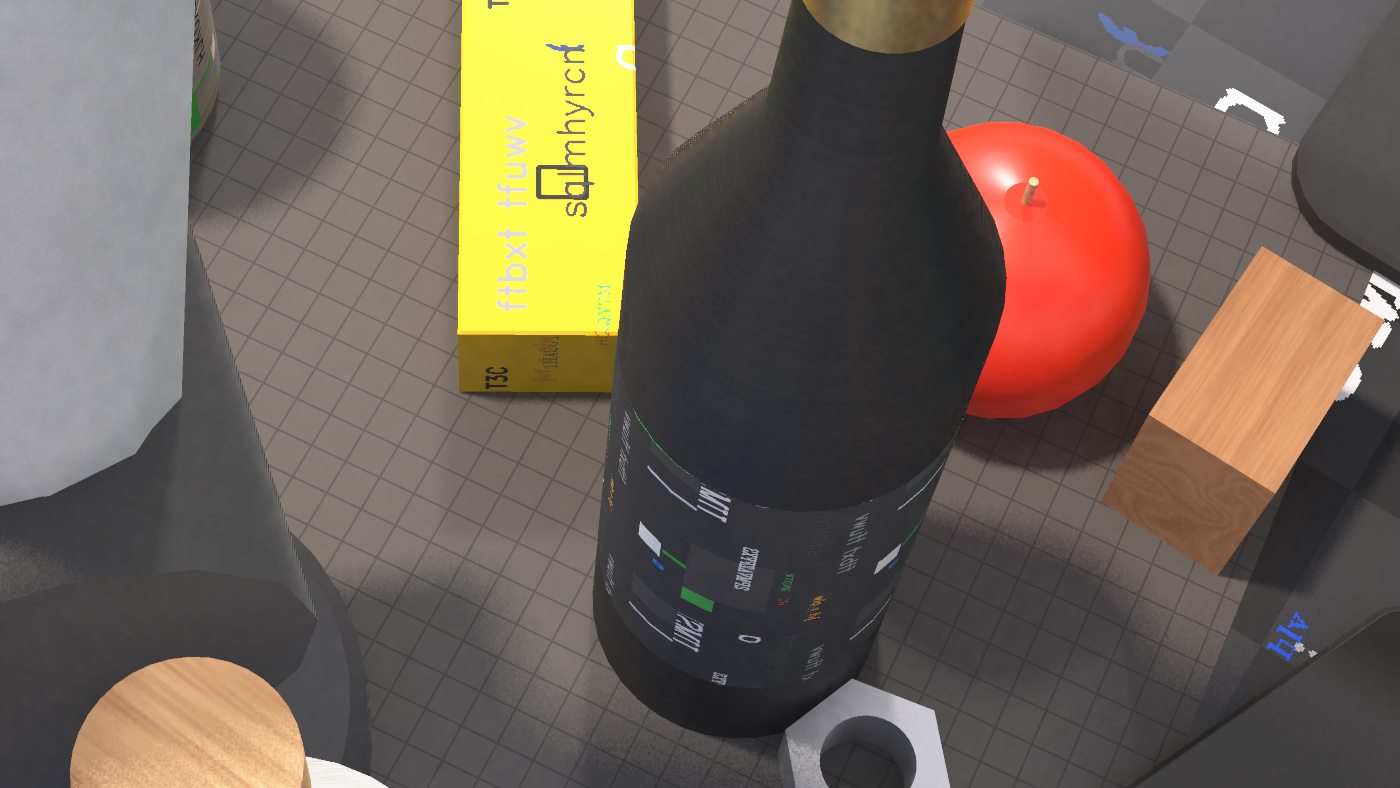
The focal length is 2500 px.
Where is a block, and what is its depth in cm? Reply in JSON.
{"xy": [1241, 410], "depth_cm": 63.6}
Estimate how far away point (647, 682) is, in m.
0.634
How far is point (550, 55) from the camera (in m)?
0.691
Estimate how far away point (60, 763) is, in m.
0.471
